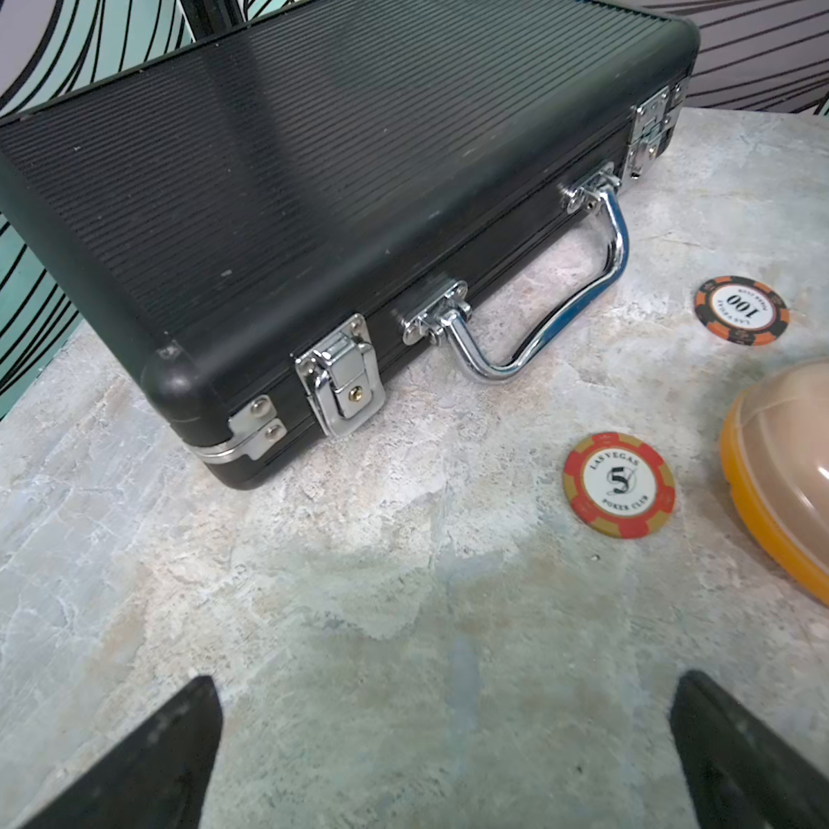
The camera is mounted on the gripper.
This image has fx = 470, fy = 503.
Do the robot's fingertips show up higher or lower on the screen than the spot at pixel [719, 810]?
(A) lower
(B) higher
B
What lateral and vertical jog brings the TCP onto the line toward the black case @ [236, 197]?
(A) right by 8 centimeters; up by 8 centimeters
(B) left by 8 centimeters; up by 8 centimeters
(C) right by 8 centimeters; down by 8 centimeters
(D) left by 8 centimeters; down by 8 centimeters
B
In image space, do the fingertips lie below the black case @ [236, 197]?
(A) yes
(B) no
A
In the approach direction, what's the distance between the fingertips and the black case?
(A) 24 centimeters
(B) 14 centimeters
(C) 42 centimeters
B
